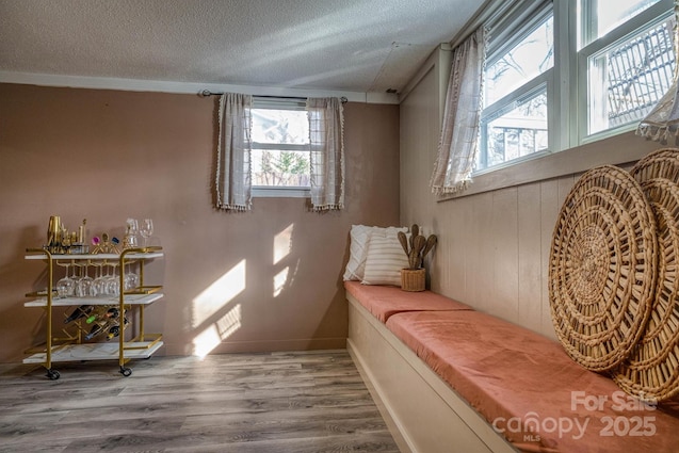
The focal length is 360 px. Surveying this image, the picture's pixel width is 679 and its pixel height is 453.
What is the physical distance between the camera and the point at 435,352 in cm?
131

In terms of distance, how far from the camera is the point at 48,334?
2532 millimetres

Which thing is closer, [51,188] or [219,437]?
[219,437]

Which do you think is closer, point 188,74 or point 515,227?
point 515,227

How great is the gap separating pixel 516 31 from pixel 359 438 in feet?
7.31

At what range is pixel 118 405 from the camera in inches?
85.1

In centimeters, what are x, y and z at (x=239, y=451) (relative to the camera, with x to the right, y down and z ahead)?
(-48, 107, 171)

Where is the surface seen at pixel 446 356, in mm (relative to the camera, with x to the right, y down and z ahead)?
(371, 453, 1254)

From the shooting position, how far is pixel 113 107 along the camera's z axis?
3038 mm

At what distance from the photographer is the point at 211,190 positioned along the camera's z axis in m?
3.14

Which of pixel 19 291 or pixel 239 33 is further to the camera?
pixel 19 291

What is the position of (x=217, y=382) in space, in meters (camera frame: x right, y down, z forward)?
(-0.85, 1.08, 2.50)

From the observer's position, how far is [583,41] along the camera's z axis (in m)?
1.44

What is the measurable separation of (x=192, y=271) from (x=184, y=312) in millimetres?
357

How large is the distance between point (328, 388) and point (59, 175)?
275 centimetres

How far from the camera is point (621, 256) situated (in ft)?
3.42

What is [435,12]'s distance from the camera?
6.88ft

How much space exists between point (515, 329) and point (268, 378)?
173 cm

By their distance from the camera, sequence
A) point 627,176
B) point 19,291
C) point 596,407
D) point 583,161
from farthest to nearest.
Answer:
point 19,291 → point 583,161 → point 627,176 → point 596,407

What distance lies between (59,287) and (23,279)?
1.48ft

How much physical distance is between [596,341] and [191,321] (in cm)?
288

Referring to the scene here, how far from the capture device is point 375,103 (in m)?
3.38

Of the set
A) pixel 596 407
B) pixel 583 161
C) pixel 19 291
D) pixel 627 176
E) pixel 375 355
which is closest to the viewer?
pixel 596 407
